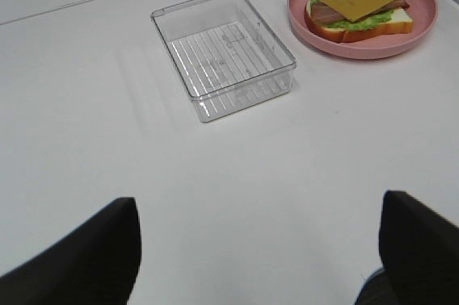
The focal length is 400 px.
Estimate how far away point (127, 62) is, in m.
0.556
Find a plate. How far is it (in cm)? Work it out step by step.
Location: (383, 46)
Endpoints: (288, 11), (436, 11)
Span in the image = 436 - 288 = 148 px
Physical span: about 20.4 cm
Depth = focal length * physical span / span in the image = 400 * 20.4 / 148 = 55.1 cm
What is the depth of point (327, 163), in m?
0.428
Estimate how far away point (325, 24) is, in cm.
54.9
